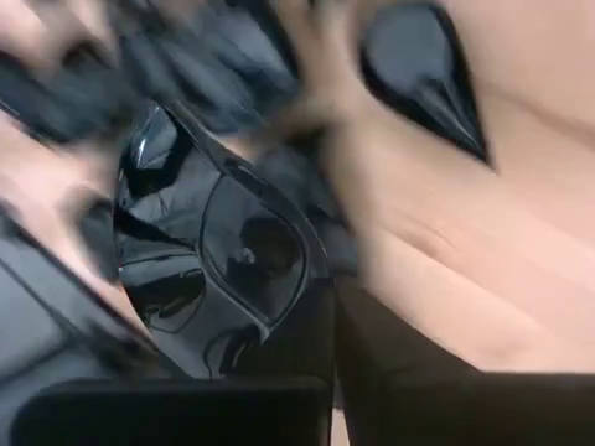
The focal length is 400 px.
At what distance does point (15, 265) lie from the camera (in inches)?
21.10

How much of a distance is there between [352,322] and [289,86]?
0.17 m

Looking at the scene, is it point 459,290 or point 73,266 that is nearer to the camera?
point 459,290

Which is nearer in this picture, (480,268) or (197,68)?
(480,268)

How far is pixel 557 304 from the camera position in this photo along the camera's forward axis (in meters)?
0.20

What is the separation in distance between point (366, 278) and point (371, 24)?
0.14 meters

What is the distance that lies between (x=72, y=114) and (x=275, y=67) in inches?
7.98

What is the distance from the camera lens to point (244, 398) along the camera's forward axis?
0.04m

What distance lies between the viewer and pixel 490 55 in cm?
18.5

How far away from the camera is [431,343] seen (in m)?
0.07

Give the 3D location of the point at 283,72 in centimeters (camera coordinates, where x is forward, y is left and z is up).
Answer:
(21.6, 0.8, 8.0)

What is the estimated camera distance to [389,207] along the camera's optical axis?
233 millimetres

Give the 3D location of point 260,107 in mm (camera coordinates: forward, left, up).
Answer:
(227, 21, 65)

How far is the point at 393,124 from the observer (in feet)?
0.71

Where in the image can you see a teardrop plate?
[211,268]

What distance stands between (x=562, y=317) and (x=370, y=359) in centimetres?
18.2

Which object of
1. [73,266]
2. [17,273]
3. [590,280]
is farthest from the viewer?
[17,273]

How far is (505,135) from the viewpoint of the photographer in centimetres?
19.2
